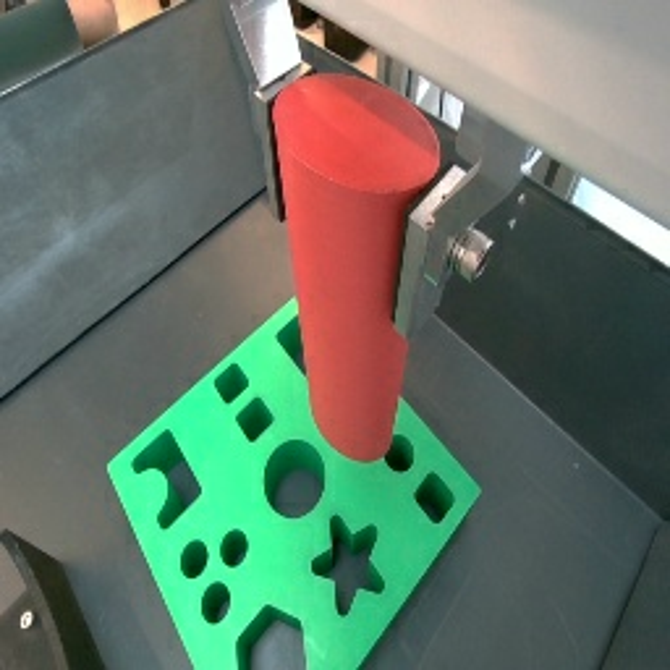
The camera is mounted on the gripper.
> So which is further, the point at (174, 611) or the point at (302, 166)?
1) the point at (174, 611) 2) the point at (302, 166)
1)
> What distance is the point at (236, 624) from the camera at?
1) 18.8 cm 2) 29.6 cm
2)
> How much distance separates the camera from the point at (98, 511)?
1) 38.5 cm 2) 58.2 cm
1)
